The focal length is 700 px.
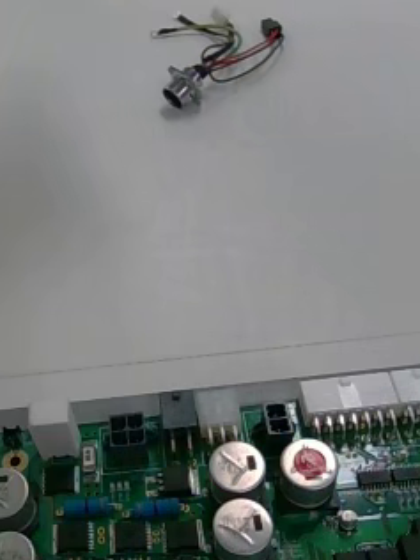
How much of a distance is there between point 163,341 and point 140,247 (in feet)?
0.306

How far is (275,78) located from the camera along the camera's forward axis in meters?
0.673

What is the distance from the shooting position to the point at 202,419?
0.241 meters

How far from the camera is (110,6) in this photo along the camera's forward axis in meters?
0.797

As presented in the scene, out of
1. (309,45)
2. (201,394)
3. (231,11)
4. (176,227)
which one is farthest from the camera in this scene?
(231,11)

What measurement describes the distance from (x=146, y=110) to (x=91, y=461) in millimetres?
465

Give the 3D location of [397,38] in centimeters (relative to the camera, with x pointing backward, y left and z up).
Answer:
(-71.4, -17.8, 23.1)

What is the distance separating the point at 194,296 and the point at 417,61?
0.350m

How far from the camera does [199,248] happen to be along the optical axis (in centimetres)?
51.9

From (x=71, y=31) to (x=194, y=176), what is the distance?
294mm

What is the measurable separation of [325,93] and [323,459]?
48.9cm

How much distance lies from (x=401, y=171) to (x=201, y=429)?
0.388m

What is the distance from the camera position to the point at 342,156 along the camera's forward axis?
1.928ft

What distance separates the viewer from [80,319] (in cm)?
47.3

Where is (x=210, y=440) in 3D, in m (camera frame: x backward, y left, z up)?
(-0.238, 0.000, -0.055)

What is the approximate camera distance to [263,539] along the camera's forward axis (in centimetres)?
20.4

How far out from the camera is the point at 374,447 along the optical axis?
241 millimetres

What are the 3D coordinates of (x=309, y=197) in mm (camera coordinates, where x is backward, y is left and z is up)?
(-554, -74, 62)

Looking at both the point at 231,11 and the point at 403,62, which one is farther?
the point at 231,11

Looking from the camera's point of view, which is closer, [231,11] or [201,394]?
[201,394]

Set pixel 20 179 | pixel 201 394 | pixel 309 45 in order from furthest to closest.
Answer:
pixel 309 45, pixel 20 179, pixel 201 394

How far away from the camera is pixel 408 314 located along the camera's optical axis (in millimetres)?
470

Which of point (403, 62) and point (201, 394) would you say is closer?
point (201, 394)
